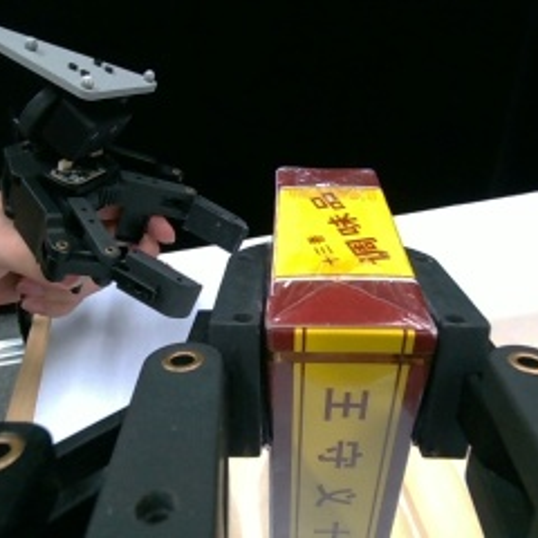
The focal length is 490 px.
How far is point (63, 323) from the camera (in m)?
0.401
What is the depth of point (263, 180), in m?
1.040
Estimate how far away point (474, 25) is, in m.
0.997
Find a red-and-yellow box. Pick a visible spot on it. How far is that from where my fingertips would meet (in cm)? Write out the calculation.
Where the fingertips would meet: at (324, 297), depth ≈ 11.2 cm
Red-and-yellow box: at (350, 328), depth ≈ 7.6 cm
Forward = object depth - fingertip depth = 7.6 - 11.2 = -3.6 cm
Right of the fingertips ≈ 0.1 cm
Down from the fingertips ≈ 0.3 cm
Total distance = sqrt(forward^2 + right^2 + down^2) = sqrt((-3.6)^2 + 0.1^2 + 0.3^2) = 3.6 cm
